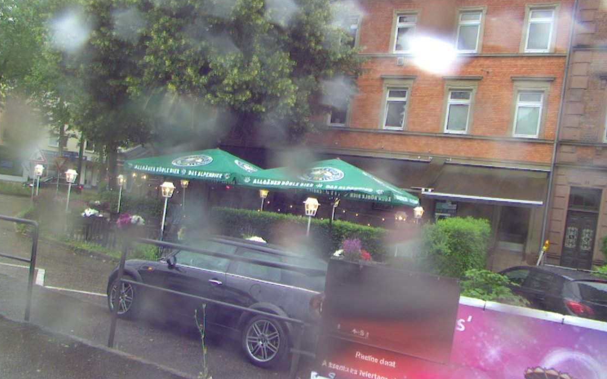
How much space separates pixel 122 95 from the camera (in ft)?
67.6

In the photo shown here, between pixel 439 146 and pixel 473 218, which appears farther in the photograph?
pixel 439 146

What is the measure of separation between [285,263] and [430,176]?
17.6 meters

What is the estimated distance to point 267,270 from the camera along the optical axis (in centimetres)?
773

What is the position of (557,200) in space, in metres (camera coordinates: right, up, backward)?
(10.11, -0.46, -23.02)

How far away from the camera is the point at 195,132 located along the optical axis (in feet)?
68.9

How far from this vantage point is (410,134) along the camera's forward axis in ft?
84.1

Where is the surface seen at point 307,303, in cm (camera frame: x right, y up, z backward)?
(4, -134, -666)

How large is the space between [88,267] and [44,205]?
5.77 m

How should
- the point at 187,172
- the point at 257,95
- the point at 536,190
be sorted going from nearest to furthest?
the point at 187,172 < the point at 257,95 < the point at 536,190

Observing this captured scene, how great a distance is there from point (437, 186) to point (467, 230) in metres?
5.64

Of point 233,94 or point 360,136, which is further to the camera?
point 360,136

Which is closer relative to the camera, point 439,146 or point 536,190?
point 536,190

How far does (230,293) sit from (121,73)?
15.1 metres

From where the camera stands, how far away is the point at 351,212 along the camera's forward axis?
87.1ft

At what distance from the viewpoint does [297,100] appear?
21072 mm

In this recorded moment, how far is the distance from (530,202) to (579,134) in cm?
441

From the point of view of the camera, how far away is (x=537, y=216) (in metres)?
23.4

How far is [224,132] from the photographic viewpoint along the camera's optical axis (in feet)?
86.0

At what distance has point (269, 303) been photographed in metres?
6.49

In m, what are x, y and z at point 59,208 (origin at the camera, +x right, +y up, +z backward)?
(-7.90, -0.59, -17.09)

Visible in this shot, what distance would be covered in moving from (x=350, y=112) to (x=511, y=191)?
27.9ft

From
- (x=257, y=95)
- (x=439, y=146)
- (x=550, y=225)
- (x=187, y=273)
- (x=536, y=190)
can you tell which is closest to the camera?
(x=187, y=273)
